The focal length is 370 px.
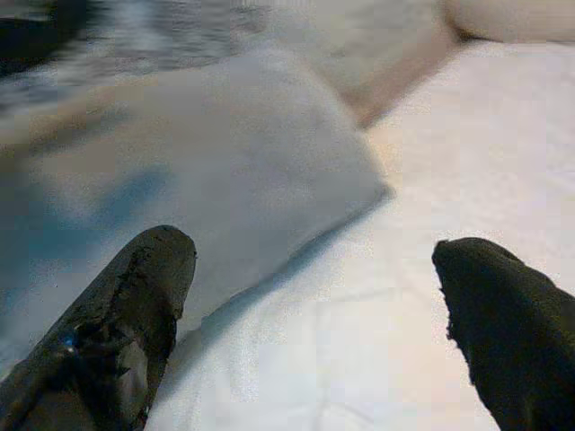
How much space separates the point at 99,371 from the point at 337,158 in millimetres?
338

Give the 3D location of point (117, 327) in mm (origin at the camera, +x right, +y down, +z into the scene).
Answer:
(-29, 20, 62)

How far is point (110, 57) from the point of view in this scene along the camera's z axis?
0.345 m

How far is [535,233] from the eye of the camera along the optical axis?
1.258 ft

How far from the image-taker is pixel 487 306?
3.05 inches

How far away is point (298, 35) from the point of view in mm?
500

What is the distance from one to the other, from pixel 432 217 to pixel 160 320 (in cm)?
40.3

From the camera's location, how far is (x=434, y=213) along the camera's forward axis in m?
0.432

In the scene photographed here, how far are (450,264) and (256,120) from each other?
0.269m

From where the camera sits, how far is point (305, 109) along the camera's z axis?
36.0cm

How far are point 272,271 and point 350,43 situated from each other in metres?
0.412

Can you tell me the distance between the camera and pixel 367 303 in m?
0.338

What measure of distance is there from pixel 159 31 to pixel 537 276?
40.8 cm

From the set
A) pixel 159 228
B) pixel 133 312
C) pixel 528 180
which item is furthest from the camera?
pixel 528 180

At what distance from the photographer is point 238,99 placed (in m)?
0.338

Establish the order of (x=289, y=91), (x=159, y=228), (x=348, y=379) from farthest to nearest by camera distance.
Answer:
(x=289, y=91) > (x=348, y=379) > (x=159, y=228)

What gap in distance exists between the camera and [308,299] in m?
0.348

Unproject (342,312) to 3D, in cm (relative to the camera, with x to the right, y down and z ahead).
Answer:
(5.0, 9.2, 33.3)

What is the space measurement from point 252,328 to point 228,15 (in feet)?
1.165

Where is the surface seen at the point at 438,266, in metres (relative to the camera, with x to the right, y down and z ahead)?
(0.040, 0.014, 0.097)

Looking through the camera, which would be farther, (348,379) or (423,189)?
(423,189)

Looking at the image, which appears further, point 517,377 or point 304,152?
point 304,152

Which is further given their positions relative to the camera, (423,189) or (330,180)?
(423,189)
